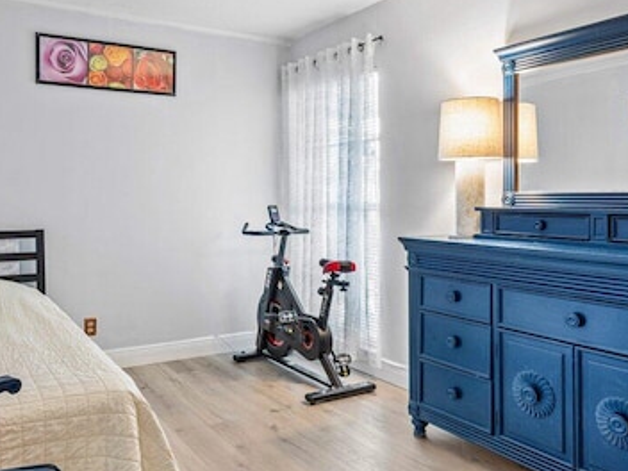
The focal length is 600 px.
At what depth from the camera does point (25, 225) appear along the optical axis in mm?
3736

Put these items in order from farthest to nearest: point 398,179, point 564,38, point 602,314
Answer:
1. point 398,179
2. point 564,38
3. point 602,314

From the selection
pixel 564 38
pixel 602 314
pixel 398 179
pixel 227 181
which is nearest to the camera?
pixel 602 314

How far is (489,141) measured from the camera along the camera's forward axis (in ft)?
10.0

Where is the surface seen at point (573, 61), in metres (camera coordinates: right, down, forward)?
(1.17, -0.80, 2.82)

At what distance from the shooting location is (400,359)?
3.87 m

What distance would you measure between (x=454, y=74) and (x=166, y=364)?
272 centimetres

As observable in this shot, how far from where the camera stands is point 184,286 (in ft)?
14.5

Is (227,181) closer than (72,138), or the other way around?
(72,138)

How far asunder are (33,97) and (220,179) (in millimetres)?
1461

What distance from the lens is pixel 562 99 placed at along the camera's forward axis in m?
2.89

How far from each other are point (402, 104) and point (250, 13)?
4.20 feet

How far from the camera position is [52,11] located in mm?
3785

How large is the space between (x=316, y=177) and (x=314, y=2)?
3.97ft

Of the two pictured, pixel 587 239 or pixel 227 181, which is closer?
pixel 587 239

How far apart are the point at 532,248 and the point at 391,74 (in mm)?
1731

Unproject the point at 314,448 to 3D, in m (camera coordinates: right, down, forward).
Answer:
(0.00, 1.02, 2.95)

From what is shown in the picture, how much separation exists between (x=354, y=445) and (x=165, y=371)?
1634mm

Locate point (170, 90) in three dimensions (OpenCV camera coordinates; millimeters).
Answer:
(-1057, -1067, 4297)

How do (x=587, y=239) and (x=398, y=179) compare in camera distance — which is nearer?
(x=587, y=239)

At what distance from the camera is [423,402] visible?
3101 millimetres

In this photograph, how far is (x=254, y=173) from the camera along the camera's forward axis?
475cm

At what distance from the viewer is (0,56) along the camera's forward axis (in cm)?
361
